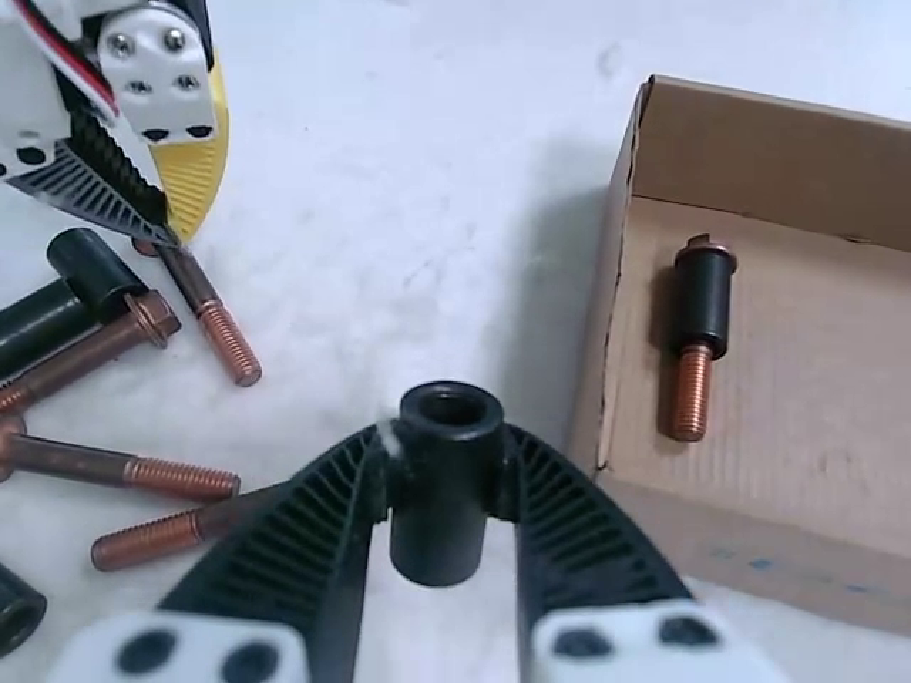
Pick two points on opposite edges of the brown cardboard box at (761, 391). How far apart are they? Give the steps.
True span ≈ 14.9 cm
Edges: (733, 587), (803, 104)
Apparent span = √((803 - 733)² + (587 - 104)²) = 488 px
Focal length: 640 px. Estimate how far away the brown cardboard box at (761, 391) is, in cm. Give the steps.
Distance from the camera = focal length · true span / apparent span = 640 · 14.9 / 488 = 19.5 cm
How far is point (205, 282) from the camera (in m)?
0.216
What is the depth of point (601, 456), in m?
0.146
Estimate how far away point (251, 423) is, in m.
0.197
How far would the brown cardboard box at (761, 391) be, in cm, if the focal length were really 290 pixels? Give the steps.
Distance from the camera = focal length · true span / apparent span = 290 · 14.9 / 488 = 8.9 cm
